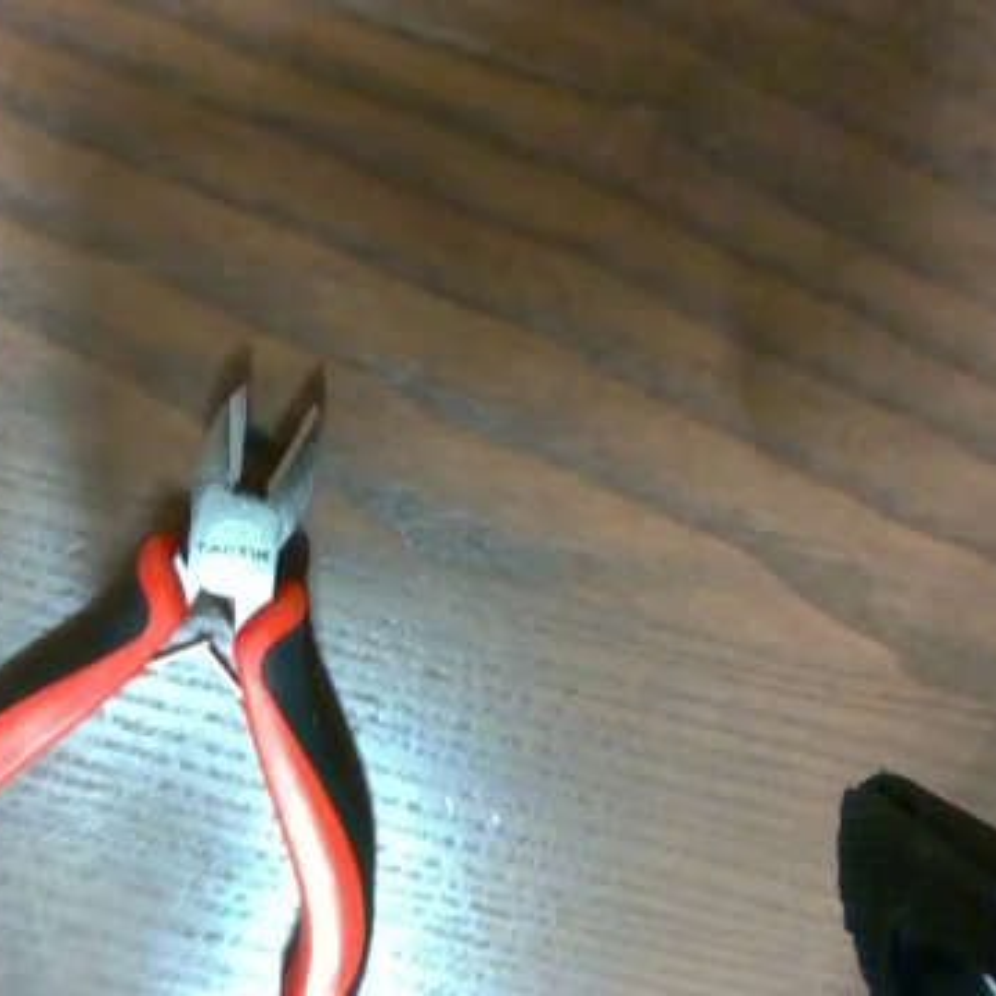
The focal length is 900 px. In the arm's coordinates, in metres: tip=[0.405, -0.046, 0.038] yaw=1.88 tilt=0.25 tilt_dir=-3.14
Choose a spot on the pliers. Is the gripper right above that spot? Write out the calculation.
Pliers: pixel (214, 607)
Going straight down, the gripper lands at: (376, 648)
Error right in the picture ≈ -0.025 m
Error up in the picture ≈ 0.007 m
Picture right, in the arm's axes = (cos(yaw), sin(yaw)) = (cos(1.88), sin(1.88)) = (-0.304, 0.953)
Picture up, in the arm's axes = (-sin(yaw), cos(yaw)) = (-0.953, -0.304)
Move = error right * picture right + error up * picture up = -0.025 * (-0.304, 0.953) + 0.007 * (-0.953, -0.304) = (0.001, -0.026) m
Target = tip + move = (0.405, -0.046) + (0.001, -0.026) = (0.406, -0.072) m
Length of the move = sqrt(0.001^2 + (-0.026)^2) = 0.026 m
Lined up (within 0.02 m)? 0.026 >= 0.02, so no
